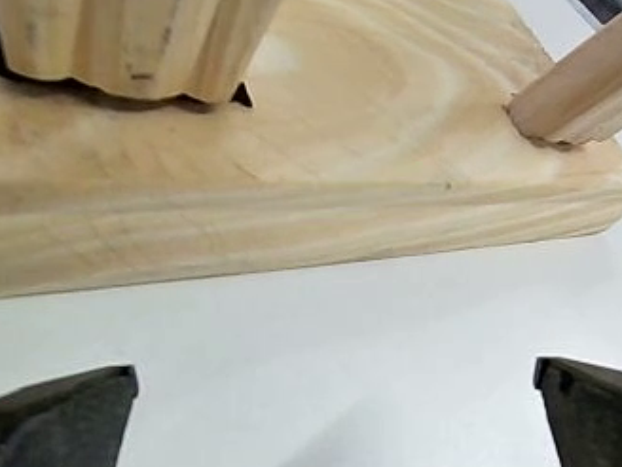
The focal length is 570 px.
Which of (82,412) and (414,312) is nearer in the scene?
(82,412)

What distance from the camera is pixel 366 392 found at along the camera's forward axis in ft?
0.448

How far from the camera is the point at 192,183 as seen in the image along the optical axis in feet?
0.369

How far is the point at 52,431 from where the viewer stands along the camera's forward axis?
7.3cm

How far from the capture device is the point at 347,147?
0.146 metres

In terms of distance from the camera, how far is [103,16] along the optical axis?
100 mm

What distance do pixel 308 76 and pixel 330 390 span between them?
0.081 m

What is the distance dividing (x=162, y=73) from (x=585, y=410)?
9.2cm

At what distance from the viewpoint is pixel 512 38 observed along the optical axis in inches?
10.38

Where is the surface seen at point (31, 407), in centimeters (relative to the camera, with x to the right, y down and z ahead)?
(-3.4, 2.1, 7.0)

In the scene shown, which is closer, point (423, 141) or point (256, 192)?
point (256, 192)

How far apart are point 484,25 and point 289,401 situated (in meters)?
0.198

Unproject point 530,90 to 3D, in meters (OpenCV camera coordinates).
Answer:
(0.078, -0.051, 0.208)

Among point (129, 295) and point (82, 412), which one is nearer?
point (82, 412)

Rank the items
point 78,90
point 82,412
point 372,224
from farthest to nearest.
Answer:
point 372,224, point 78,90, point 82,412

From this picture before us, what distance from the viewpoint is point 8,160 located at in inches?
3.76

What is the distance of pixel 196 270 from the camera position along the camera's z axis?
0.132m

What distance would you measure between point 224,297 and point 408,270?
64mm

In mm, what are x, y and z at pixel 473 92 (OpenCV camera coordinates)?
(58, -50, 209)

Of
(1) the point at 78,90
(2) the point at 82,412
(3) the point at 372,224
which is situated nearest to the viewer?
(2) the point at 82,412

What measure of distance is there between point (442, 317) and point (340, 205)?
5.1 cm

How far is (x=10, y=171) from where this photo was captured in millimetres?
95
